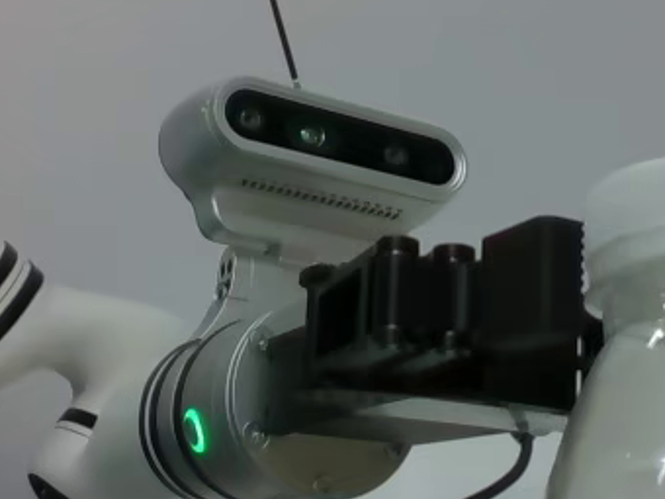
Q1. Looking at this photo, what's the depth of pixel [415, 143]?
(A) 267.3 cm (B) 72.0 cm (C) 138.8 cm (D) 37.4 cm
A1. D

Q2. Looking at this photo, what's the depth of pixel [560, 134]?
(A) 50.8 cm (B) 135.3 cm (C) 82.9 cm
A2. C

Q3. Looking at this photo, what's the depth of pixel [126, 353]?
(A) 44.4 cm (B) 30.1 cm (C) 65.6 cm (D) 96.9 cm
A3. A

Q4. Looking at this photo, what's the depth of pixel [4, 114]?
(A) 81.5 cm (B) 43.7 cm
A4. A

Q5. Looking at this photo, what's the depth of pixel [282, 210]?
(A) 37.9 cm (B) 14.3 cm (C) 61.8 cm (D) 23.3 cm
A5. A

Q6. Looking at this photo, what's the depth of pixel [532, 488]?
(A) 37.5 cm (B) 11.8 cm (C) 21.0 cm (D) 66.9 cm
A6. D

